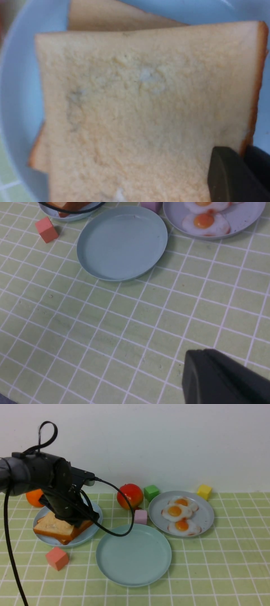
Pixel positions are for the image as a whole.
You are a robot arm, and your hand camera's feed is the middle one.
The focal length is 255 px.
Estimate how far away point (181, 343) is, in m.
0.424
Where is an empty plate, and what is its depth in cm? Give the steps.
Position in the image: (122, 244)
Opposite edges: (77, 254), (167, 233)
Size in the image = sqrt((167 - 77)^2 + (254 - 233)^2) = 92 px
True size: about 18.9 cm
Depth = focal length * true size / size in the image = 255 * 18.9 / 92 = 52.4 cm
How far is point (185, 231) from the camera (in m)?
0.511
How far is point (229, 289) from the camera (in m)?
0.444
